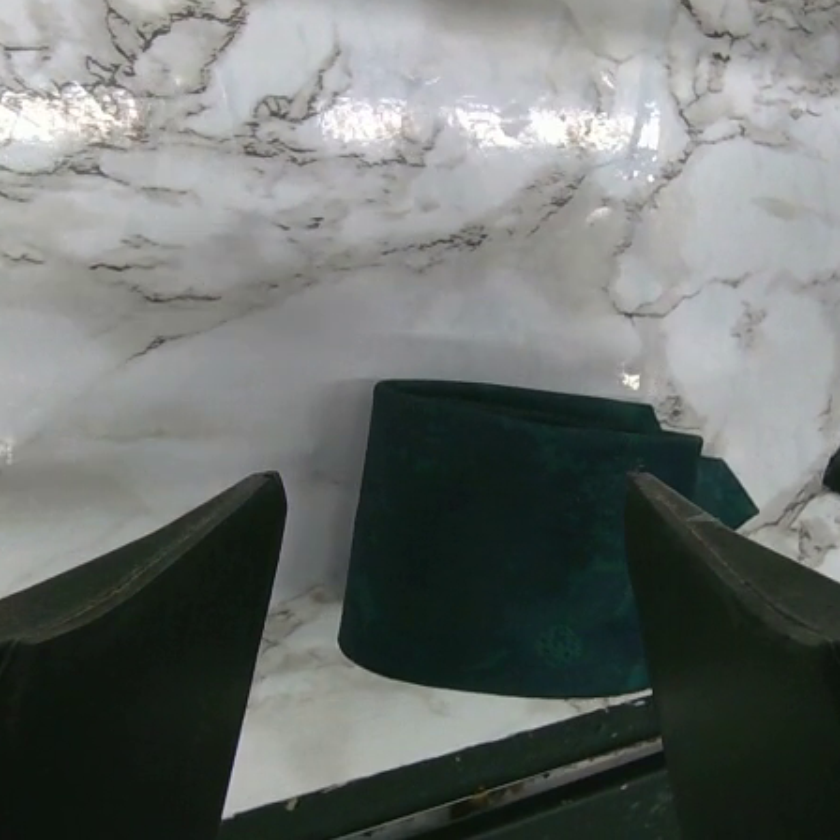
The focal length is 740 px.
<question>Estimate the camera's range to the dark teal fabric necktie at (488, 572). Report lengths in mm.</question>
<answer>176 millimetres</answer>
<question>What lateral offset separates the dark teal fabric necktie from the gripper's fingertips, in mm?</question>
<answer>9 millimetres to the right</answer>
